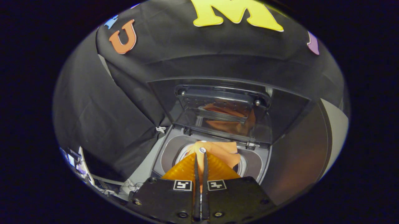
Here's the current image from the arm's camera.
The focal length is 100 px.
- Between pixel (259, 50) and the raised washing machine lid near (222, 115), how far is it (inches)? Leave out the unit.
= 15.0
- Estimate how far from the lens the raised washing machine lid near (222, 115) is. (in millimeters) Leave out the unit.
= 219
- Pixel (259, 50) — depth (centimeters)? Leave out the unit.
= 29.4
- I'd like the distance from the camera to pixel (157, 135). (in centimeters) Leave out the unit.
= 118.2
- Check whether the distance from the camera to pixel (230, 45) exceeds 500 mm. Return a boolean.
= False
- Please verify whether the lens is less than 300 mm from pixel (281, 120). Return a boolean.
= True
